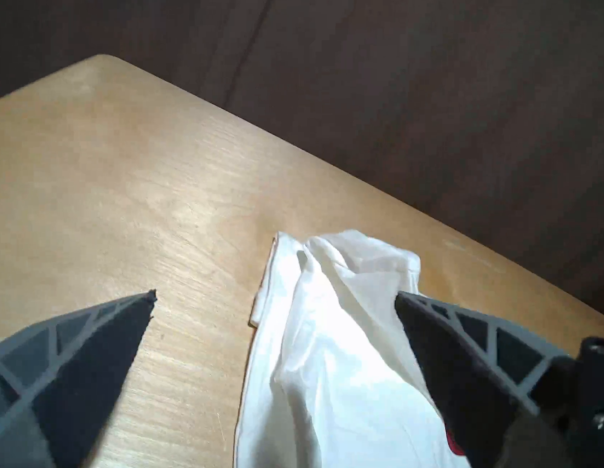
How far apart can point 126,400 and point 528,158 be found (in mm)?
1076

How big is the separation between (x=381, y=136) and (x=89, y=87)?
0.774 m

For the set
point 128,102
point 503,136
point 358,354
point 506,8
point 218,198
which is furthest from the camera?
point 503,136

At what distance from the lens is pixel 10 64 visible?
0.909 meters

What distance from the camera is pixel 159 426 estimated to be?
0.163 m

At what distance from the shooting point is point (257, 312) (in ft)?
0.776

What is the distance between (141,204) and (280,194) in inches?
5.48

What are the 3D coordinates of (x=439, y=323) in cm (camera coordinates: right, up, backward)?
(3.5, -2.3, -8.9)

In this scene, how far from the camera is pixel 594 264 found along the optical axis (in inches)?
43.50

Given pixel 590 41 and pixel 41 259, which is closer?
pixel 41 259

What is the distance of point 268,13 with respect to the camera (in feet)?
2.559

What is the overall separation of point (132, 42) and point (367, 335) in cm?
97.1

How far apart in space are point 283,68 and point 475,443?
36.21 inches

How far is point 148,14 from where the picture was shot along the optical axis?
0.801 meters

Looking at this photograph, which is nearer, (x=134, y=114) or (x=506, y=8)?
(x=134, y=114)

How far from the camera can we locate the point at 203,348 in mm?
203

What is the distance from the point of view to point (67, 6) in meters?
0.790

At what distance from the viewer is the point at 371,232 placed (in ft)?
1.253

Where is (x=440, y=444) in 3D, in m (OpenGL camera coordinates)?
(0.095, -0.144, -0.233)

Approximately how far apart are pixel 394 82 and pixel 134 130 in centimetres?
72.9

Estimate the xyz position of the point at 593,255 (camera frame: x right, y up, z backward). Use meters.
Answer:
(0.978, -0.085, -1.084)

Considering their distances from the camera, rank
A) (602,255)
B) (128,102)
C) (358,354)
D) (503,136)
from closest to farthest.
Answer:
1. (358,354)
2. (128,102)
3. (503,136)
4. (602,255)

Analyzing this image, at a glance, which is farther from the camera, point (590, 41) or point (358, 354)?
point (590, 41)
